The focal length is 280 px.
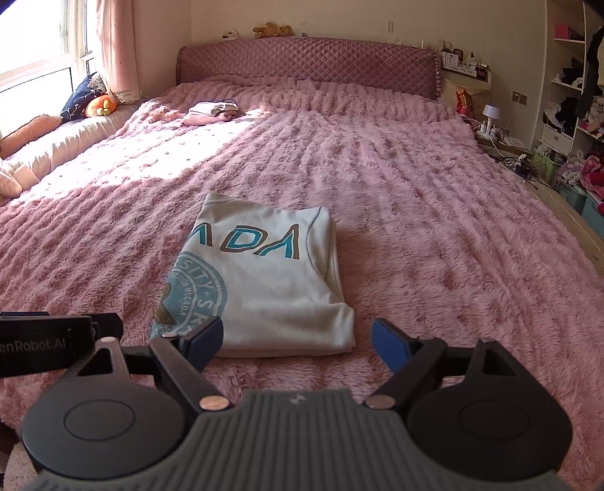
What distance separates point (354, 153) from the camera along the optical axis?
850mm

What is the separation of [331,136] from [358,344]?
0.92m

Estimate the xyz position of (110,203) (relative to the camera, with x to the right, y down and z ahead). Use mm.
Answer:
(-444, -123, 565)

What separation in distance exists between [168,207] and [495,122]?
1728mm

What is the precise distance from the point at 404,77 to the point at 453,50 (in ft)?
1.86

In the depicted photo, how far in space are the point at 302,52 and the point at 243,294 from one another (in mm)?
1996

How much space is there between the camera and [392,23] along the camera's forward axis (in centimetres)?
157.5

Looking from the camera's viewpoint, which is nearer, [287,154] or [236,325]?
[236,325]

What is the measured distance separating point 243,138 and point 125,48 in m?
1.11

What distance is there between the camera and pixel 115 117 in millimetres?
1231

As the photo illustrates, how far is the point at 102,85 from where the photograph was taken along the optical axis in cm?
118.0

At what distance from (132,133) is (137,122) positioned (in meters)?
0.11

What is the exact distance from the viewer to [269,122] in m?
1.24

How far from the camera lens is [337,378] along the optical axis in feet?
0.91

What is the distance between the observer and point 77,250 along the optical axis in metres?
0.43

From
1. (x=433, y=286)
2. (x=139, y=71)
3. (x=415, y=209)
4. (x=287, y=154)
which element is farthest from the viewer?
(x=139, y=71)

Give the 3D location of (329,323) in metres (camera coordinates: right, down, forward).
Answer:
(0.036, 0.074, 0.302)

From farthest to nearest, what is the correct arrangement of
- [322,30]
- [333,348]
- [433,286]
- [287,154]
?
1. [322,30]
2. [287,154]
3. [433,286]
4. [333,348]

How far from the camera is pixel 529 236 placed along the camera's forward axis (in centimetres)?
47.4

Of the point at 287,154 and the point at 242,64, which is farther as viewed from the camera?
the point at 242,64

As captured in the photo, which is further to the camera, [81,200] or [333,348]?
[81,200]

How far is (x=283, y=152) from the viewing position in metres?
0.84

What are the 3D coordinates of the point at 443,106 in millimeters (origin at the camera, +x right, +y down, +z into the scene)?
(898, -909, 1396)
